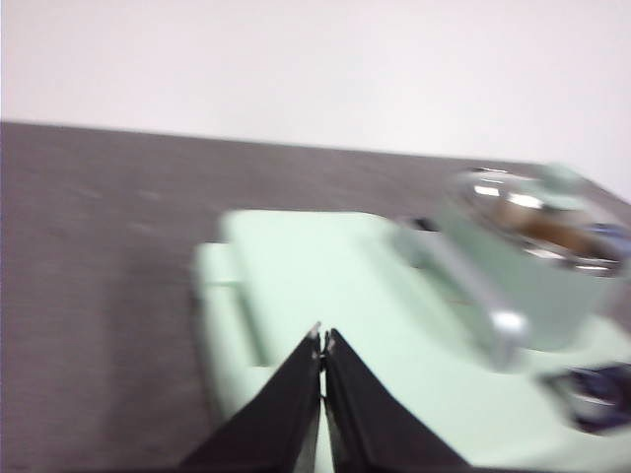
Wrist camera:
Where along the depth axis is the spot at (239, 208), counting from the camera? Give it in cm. 56.4 cm
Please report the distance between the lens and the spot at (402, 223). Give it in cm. 36.1 cm
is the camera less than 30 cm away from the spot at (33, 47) No
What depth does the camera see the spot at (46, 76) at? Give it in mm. 604 mm
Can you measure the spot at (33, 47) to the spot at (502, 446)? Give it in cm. 68.1 cm
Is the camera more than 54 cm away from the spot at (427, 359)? No
